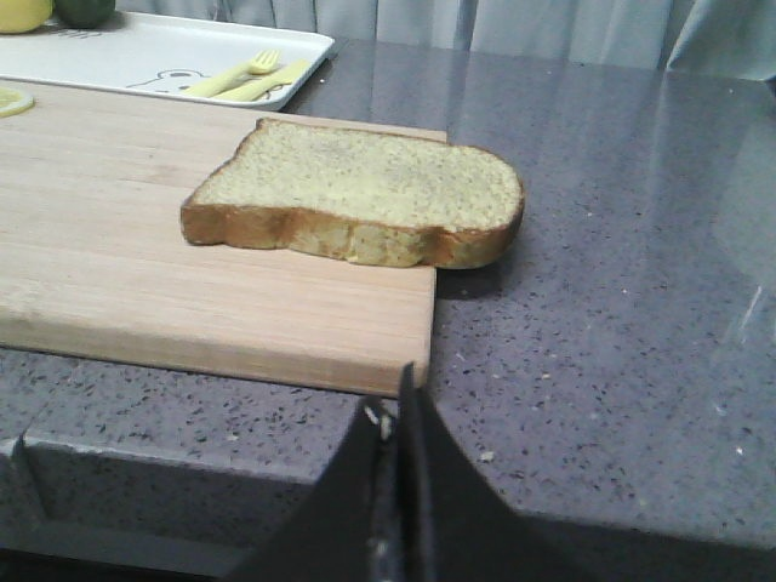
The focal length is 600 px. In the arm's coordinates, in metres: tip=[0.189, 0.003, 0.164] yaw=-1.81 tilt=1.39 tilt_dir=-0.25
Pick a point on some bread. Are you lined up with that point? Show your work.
Bread: pixel (352, 194)
Going straight down, the gripper lands: below the image
Error right in the image ≈ -0.018 m
Error up in the image ≈ 0.166 m
Image right, in the arm's axes = (cos(yaw), sin(yaw)) = (cos(-1.81), sin(-1.81)) = (-0.237, -0.972)
Image up, in the arm's axes = (-sin(yaw), cos(yaw)) = (0.972, -0.237)
Move = error right · image right + error up · image up = -0.018 · (-0.237, -0.972) + 0.166 · (0.972, -0.237) = (0.166, -0.022) m
Goal = tip + move = (0.189, 0.003) + (0.166, -0.022) = (0.355, -0.019) m
Distance to move = √(0.166² + (-0.022)²) = 0.167 m
Lined up (within 0.02 m)? 0.167 ≥ 0.02, so no
